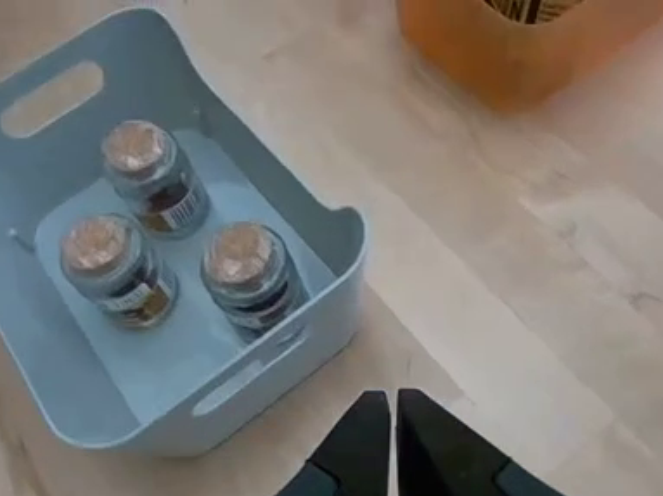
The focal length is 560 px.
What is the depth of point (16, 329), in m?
0.22
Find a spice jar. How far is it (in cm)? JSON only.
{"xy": [115, 270], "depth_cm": 24.9}
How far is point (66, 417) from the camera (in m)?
0.21
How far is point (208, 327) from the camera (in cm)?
29.1
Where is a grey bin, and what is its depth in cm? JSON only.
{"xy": [156, 389], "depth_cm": 28.0}
